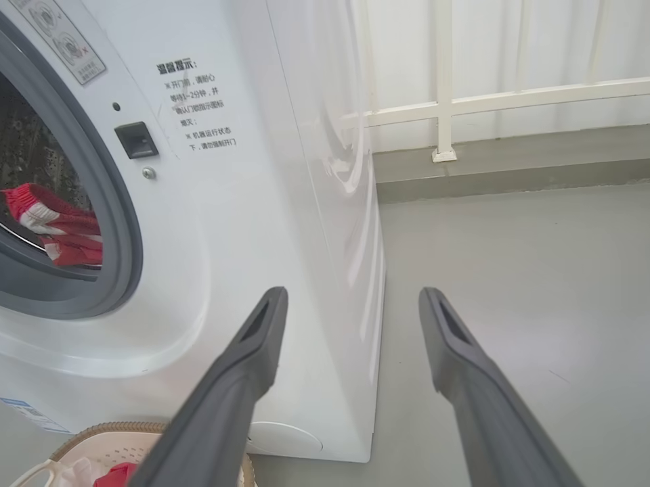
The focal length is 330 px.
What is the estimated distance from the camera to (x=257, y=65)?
192 millimetres

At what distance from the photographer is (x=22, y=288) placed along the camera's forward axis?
15.76 inches

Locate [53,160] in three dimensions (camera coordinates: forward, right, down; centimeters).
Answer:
(65.5, -51.5, -15.7)

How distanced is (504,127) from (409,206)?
0.507 m

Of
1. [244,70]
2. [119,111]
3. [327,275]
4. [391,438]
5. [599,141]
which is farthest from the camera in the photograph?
[599,141]

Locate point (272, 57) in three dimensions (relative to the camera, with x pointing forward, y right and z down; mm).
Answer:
(210, -32, -112)

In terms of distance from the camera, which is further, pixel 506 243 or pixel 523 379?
pixel 506 243

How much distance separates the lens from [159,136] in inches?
9.27

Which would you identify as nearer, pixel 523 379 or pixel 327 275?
pixel 327 275

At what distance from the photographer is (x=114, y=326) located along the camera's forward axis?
0.382 meters

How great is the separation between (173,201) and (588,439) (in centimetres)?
60.9

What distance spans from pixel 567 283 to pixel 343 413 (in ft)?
1.997

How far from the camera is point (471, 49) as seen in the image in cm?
104.8

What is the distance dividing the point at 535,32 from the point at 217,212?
1198 mm

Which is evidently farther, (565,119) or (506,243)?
(565,119)

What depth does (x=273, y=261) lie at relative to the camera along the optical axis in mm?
252

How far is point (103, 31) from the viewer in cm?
18.6

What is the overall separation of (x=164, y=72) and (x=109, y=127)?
0.080m

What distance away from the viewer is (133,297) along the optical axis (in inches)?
13.59

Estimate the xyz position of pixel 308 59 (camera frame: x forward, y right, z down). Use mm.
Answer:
(289, -14, -154)

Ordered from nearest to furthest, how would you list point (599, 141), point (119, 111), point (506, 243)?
1. point (119, 111)
2. point (506, 243)
3. point (599, 141)

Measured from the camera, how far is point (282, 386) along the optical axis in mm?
350

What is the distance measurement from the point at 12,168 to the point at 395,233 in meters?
0.853
